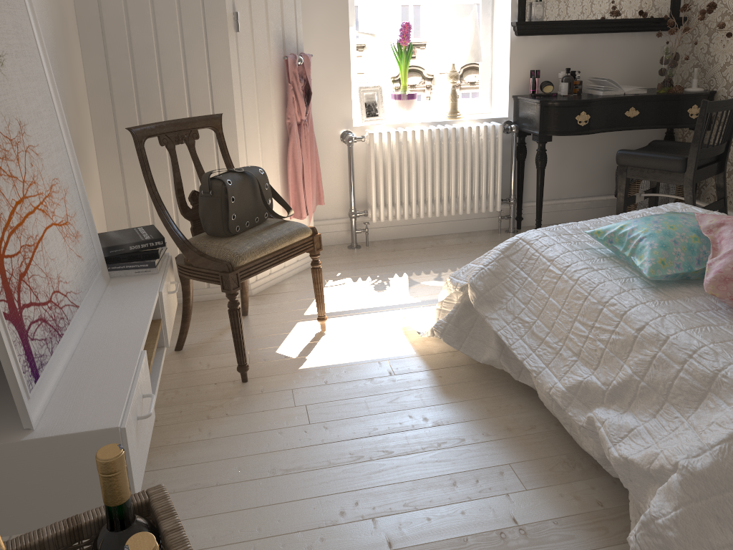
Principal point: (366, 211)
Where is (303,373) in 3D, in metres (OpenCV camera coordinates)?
(-0.23, 0.59, 2.31)

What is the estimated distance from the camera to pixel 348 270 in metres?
3.34

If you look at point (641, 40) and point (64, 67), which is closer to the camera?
point (64, 67)

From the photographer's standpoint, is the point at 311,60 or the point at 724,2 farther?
the point at 724,2

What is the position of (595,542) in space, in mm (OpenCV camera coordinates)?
(546, 787, 1503)

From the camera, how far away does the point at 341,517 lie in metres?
1.61

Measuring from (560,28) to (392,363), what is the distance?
2335 mm

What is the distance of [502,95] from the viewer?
12.6 feet

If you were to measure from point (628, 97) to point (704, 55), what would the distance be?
637 millimetres

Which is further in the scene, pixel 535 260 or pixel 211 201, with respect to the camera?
pixel 211 201

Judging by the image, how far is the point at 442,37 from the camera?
3.57 metres

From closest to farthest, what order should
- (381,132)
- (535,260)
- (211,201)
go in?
1. (535,260)
2. (211,201)
3. (381,132)

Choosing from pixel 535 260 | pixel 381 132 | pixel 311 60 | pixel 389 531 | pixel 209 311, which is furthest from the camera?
pixel 381 132

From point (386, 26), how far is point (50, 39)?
205cm

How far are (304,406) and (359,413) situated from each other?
19 cm

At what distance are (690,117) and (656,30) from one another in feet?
2.06

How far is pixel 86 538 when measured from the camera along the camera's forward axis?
882mm

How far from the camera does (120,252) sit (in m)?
2.07

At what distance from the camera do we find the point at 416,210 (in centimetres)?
365

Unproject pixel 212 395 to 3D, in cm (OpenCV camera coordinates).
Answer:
(-53, 64, 219)

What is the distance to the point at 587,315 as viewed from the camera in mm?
1743

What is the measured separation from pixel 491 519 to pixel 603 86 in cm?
270

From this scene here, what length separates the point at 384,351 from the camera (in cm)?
245
